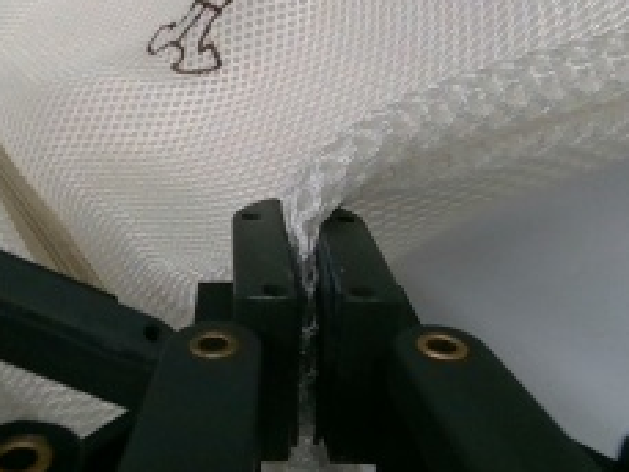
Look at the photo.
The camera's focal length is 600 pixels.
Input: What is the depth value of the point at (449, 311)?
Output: 16.0 cm.
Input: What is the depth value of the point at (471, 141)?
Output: 12.1 cm.
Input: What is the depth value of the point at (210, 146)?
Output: 17.7 cm.
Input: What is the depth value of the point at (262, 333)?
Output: 7.9 cm.
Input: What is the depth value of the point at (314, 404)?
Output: 8.6 cm.
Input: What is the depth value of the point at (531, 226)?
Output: 16.8 cm.
